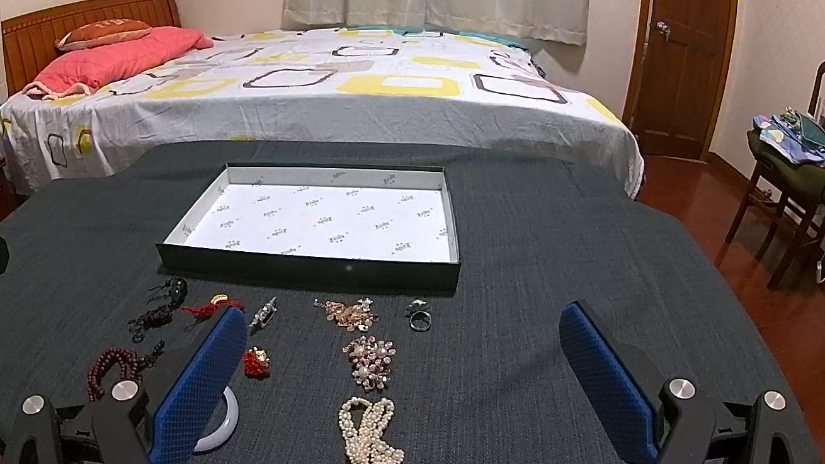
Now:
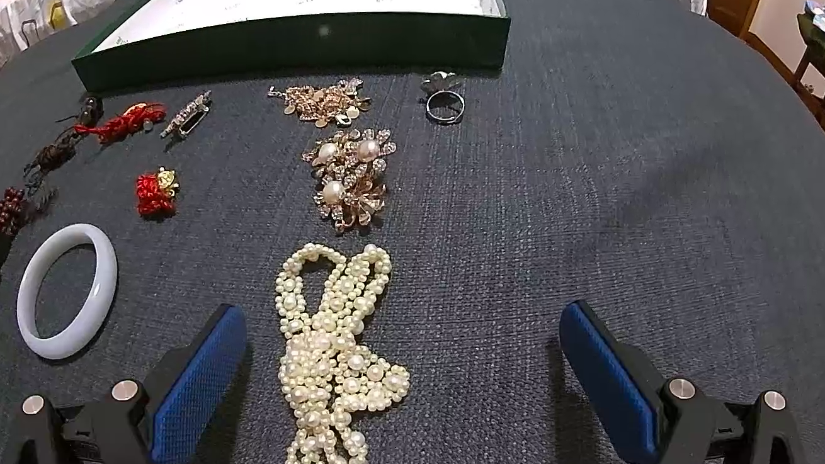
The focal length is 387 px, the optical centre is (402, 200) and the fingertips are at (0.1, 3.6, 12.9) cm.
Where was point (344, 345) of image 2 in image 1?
[374, 441]
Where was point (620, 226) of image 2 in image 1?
[513, 385]
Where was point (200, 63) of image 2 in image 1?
[261, 272]
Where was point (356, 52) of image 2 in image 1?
[367, 281]
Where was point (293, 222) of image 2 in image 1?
[342, 385]
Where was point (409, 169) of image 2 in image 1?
[401, 358]
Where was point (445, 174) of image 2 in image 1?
[420, 361]
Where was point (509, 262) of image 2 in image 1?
[450, 405]
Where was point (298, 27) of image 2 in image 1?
[332, 264]
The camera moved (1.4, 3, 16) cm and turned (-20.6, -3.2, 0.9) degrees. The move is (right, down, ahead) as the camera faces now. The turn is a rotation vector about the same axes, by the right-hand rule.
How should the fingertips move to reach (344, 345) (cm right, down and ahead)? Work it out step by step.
In image 1: (374, 441)
Lens distortion: too large to triangulate
Estimated depth: about 11.4 cm
Right of the camera: about -1.8 cm
Down from the camera: about 4.5 cm
From the fingertips = (right, down, depth) - fingertips = (-1.8, 4.5, 11.4) - (0.1, 3.6, 12.9) = (-1.9, 0.9, -1.5) cm
Would closing now pinch that exact spot? yes
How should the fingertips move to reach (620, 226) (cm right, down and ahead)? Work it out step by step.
In image 1: (513, 385)
Lens distortion: too large to triangulate
Estimated depth: about 14.7 cm
Right of the camera: about 9.4 cm
Down from the camera: about 1.1 cm
From the fingertips = (right, down, depth) - fingertips = (9.4, 1.1, 14.7) - (0.1, 3.6, 12.9) = (9.3, -2.5, 1.8) cm
Would closing now pinch that exact spot? no
